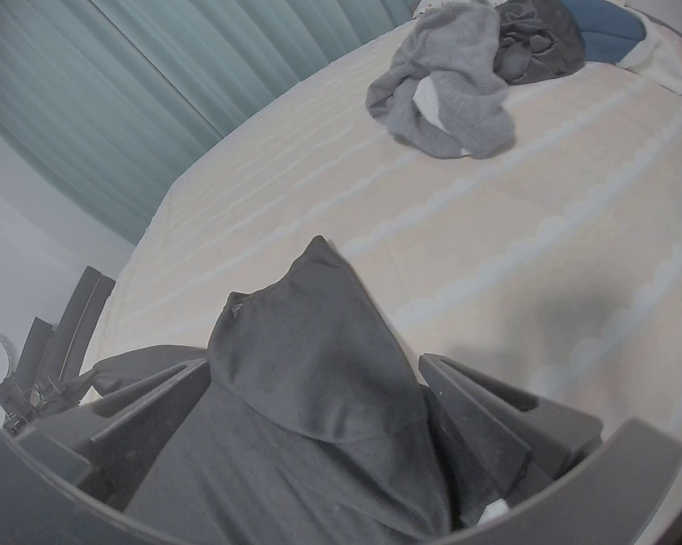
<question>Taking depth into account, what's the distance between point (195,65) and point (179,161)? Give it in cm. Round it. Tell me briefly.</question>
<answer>Estimated: 68 centimeters.</answer>
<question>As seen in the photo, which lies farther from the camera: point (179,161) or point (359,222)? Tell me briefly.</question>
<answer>That's point (179,161).</answer>
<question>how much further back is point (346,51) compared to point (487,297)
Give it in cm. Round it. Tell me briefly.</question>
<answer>76 centimeters behind.</answer>
